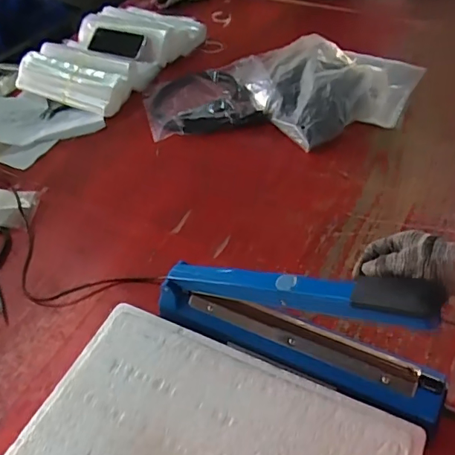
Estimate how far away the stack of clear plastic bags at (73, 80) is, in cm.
116.0
